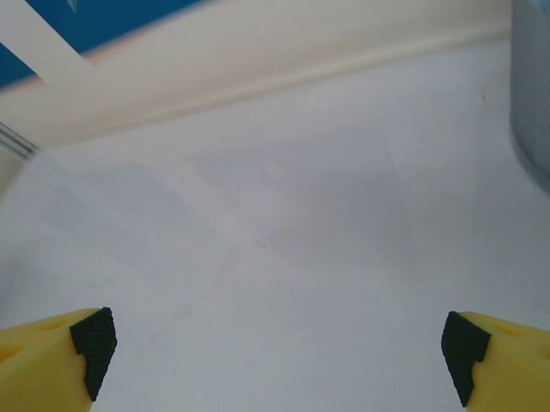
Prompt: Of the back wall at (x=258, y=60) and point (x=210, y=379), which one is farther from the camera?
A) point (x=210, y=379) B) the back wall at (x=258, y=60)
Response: B) the back wall at (x=258, y=60)

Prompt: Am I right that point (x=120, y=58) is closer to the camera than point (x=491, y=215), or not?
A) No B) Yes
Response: A) No

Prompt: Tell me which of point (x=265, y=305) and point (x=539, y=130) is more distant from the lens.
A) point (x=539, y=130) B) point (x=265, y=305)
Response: B) point (x=265, y=305)

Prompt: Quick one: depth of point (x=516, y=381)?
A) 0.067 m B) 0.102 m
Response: A) 0.067 m

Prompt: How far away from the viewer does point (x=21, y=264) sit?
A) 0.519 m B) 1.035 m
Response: A) 0.519 m

